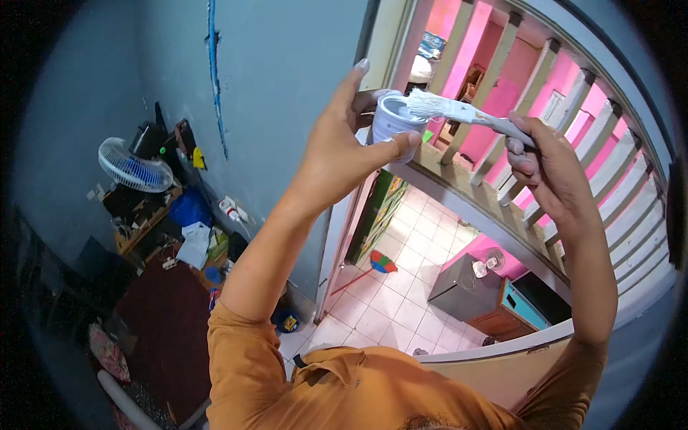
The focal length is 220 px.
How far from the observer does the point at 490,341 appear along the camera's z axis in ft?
6.030

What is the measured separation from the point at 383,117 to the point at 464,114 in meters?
0.082

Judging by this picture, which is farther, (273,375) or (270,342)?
(270,342)

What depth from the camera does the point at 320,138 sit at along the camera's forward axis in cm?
18.6

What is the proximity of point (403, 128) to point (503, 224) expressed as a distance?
25.9cm

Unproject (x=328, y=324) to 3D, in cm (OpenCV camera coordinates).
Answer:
(-20.0, 108.1, 195.8)

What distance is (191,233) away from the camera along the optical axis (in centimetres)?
127.9

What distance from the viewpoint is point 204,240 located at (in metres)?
1.300

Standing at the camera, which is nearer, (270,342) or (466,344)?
(270,342)

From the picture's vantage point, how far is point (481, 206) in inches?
12.54

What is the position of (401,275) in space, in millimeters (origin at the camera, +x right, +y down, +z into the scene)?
(593, 688, 2353)

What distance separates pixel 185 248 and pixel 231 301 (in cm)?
149.5

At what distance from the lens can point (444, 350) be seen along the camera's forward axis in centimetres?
190.8

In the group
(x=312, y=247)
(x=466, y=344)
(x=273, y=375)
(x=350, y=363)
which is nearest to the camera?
(x=273, y=375)

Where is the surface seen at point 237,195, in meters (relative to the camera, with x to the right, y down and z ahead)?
(-0.498, -0.085, 0.893)

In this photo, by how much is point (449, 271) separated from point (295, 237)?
2.201 meters

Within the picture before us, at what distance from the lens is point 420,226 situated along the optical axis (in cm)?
279.0

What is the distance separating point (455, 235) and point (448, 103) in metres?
3.004

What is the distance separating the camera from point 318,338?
6.186 ft

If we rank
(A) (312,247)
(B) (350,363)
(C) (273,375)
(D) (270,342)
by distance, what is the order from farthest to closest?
1. (A) (312,247)
2. (B) (350,363)
3. (D) (270,342)
4. (C) (273,375)

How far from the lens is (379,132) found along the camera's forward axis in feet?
0.702

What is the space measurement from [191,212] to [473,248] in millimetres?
2536

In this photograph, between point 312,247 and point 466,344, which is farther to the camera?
point 466,344
